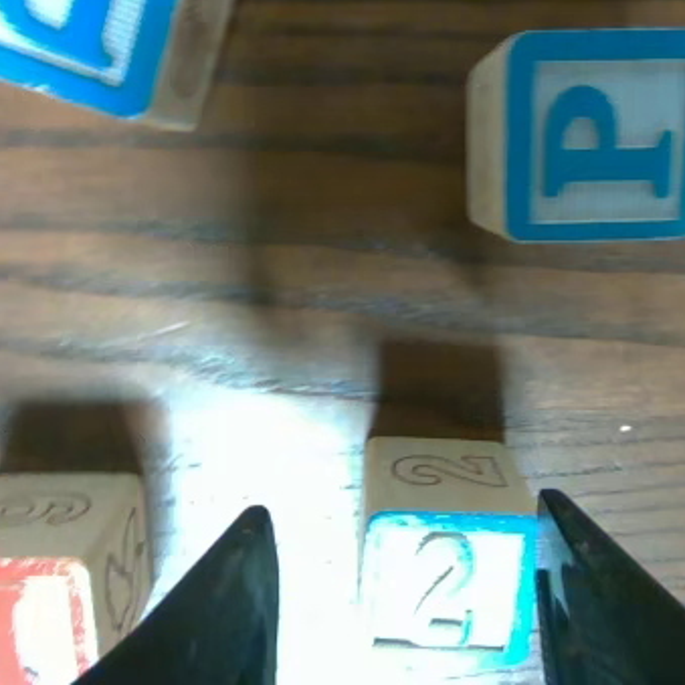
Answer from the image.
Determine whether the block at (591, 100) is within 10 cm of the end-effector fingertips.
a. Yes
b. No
a

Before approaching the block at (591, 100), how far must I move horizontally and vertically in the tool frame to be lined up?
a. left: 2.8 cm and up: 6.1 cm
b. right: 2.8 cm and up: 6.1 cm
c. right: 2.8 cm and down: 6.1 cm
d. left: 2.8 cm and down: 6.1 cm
b

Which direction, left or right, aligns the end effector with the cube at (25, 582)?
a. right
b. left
b

